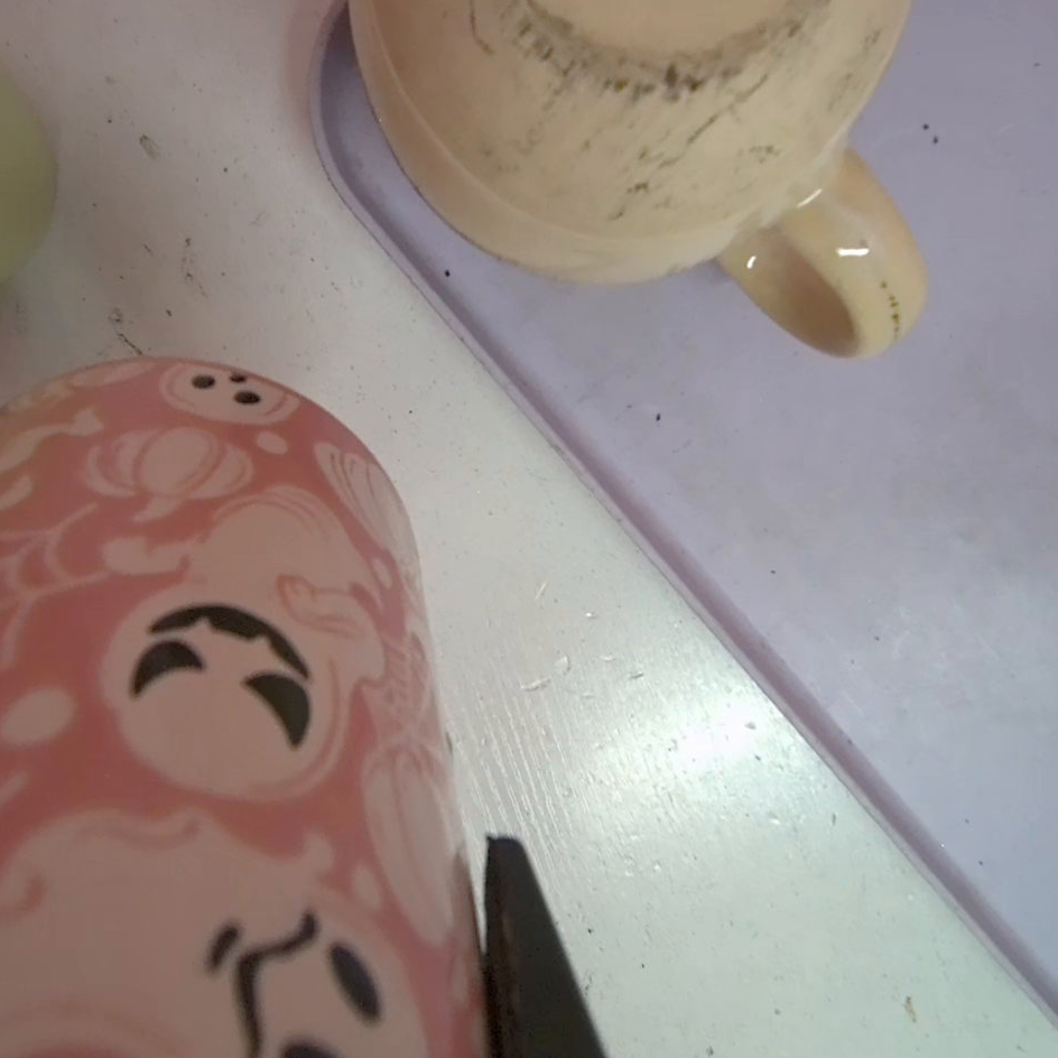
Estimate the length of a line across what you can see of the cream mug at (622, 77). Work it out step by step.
Actual size ~ 8.7 cm
Edges: (363, 77), (879, 77)
Size in the image = 879 - 363 = 516 px
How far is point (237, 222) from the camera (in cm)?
20.4
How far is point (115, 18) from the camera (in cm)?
19.5
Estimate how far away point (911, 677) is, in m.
0.219
